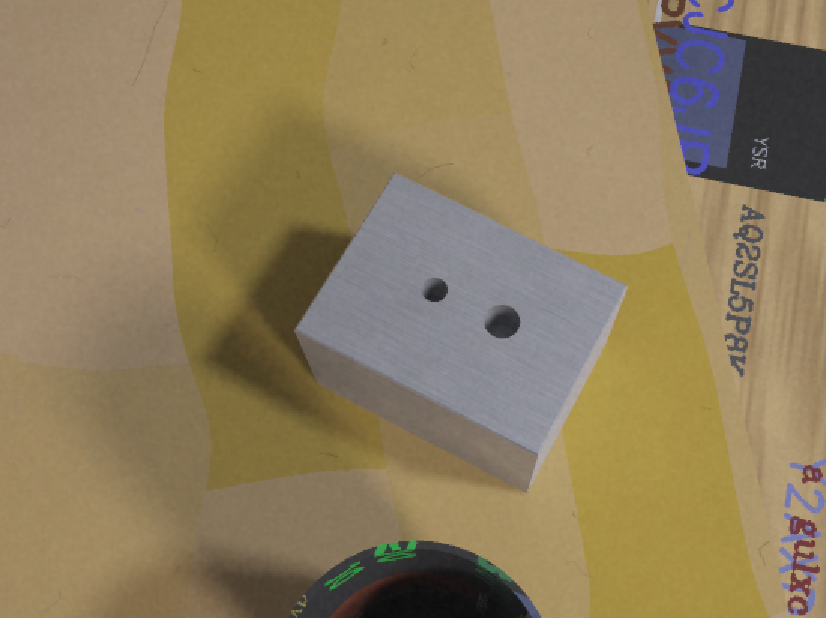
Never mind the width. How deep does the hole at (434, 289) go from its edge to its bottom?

About 0.5 inches.

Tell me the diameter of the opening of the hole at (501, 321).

About 0.3 inches.

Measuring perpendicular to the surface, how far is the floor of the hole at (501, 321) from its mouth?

About 0.5 inches.

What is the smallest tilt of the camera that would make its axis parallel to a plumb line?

About 22°.

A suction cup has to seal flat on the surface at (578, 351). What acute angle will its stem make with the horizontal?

About 90°.

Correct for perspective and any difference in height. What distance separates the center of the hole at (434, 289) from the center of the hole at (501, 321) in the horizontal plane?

About 0.7 inches.

